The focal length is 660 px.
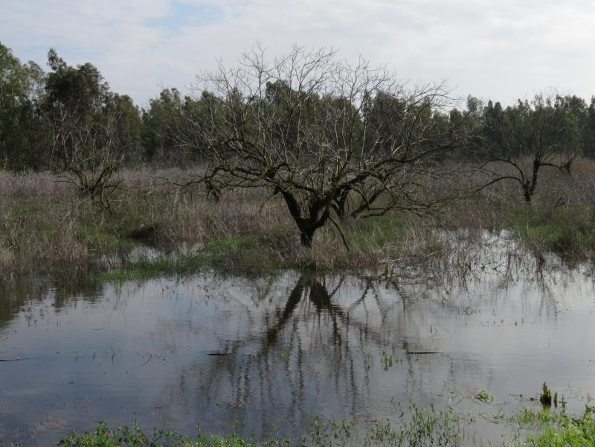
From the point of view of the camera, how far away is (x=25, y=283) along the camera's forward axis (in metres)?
12.9

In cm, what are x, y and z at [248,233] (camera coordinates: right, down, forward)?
(-127, 26, 1727)

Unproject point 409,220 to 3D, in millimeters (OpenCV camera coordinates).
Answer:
(2871, -67, 17031)

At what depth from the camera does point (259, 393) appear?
719 centimetres

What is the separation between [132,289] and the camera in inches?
500

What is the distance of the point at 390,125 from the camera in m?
15.5

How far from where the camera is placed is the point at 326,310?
11.1m

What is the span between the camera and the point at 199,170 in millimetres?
26391

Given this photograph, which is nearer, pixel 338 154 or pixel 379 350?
pixel 379 350

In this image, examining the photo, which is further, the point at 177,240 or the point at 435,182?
the point at 435,182

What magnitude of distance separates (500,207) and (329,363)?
15.2m

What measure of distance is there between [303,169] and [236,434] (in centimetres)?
823

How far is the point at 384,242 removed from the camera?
1501cm

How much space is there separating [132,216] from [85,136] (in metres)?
9.46

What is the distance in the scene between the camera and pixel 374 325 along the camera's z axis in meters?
10.1

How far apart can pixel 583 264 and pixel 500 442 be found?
997 cm

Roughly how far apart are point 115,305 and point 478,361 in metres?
6.25

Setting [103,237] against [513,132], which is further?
[513,132]

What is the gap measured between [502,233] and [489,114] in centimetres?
2541

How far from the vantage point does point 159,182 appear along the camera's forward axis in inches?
990

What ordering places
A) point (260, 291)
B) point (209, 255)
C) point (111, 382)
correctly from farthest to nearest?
point (209, 255)
point (260, 291)
point (111, 382)

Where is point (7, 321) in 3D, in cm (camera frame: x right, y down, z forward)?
(-449, 152, 1029)

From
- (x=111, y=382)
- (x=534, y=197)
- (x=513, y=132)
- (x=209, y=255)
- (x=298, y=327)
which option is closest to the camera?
(x=111, y=382)
